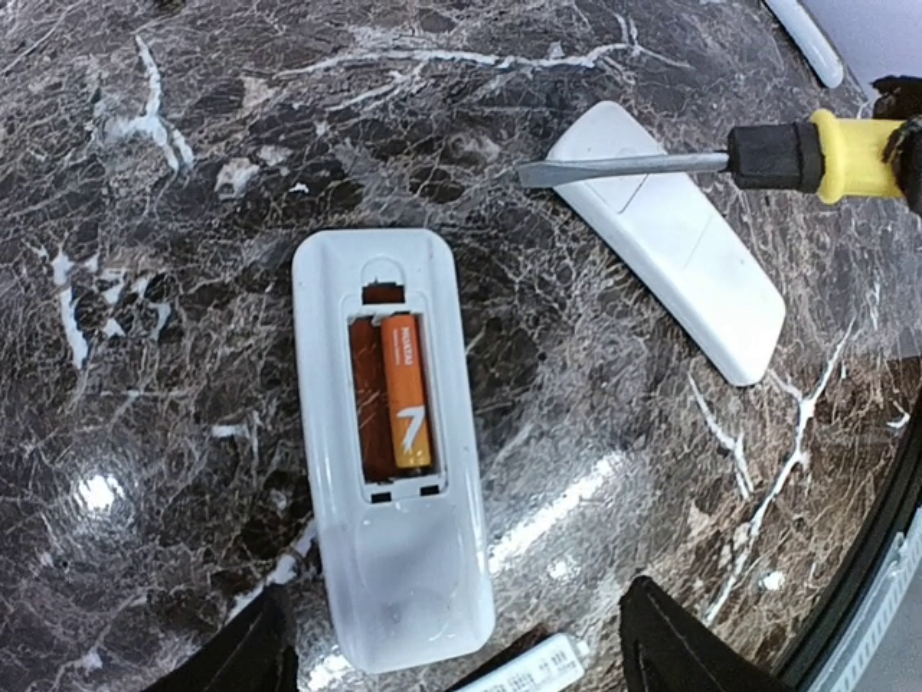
Would a person facing the camera need to reach to their right to get the white remote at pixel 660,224?
a) no b) yes
-> a
In the camera image, which way does the gripper travel when it goes straight from the orange battery at pixel 398,327 over to the white remote: left or right?
a) right b) left
-> a
